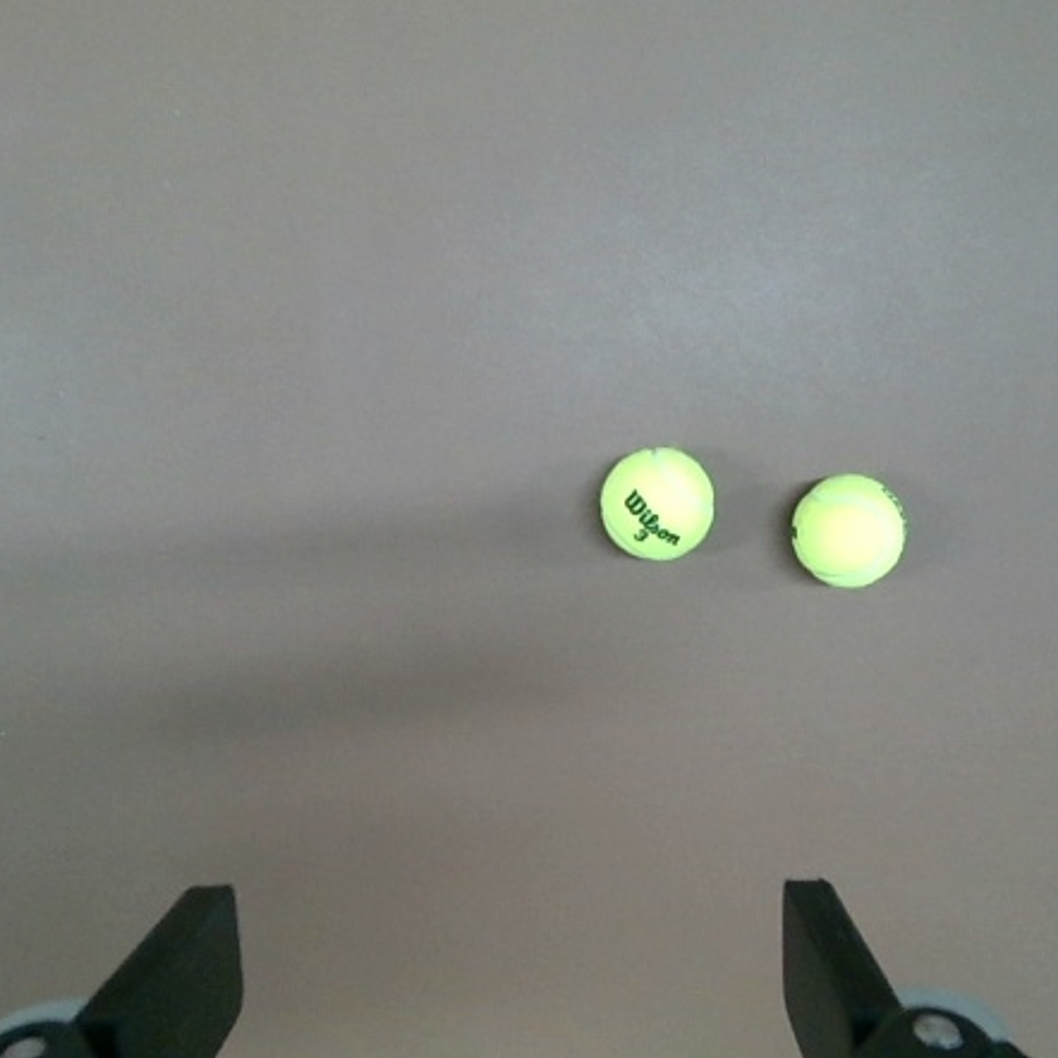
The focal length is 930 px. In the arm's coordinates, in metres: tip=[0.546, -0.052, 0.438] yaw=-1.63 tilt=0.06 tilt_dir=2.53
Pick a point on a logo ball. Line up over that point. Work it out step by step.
Logo ball: at (654, 501)
Where the gripper would land: (569, 542)
Error right in the image ≈ 0.050 m
Error up in the image ≈ 0.032 m
Image right, in the arm's axes = (cos(yaw), sin(yaw)) = (cos(-1.63), sin(-1.63)) = (-0.059, -0.998)
Image up, in the arm's axes = (-sin(yaw), cos(yaw)) = (0.998, -0.059)
Move = error right * image right + error up * image up = 0.050 * (-0.059, -0.998) + 0.032 * (0.998, -0.059) = (0.029, -0.052) m
Target = tip + move = (0.546, -0.052) + (0.029, -0.052) = (0.575, -0.104) m
Distance to move = sqrt(0.029^2 + (-0.052)^2) = 0.060 m
Already lined up (within 0.02 m)? 0.060 >= 0.02, so no
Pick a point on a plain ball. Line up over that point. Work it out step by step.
Plain ball: at (848, 530)
Where the gripper would land: (569, 542)
Error right in the image ≈ 0.162 m
Error up in the image ≈ 0.014 m
Image right, in the arm's axes = (cos(yaw), sin(yaw)) = (cos(-1.63), sin(-1.63)) = (-0.059, -0.998)
Image up, in the arm's axes = (-sin(yaw), cos(yaw)) = (0.998, -0.059)
Move = error right * image right + error up * image up = 0.162 * (-0.059, -0.998) + 0.014 * (0.998, -0.059) = (0.004, -0.163) m
Target = tip + move = (0.546, -0.052) + (0.004, -0.163) = (0.550, -0.215) m
Distance to move = sqrt(0.004^2 + (-0.163)^2) = 0.163 m
Already lined up (within 0.02 m)? 0.163 >= 0.02, so no
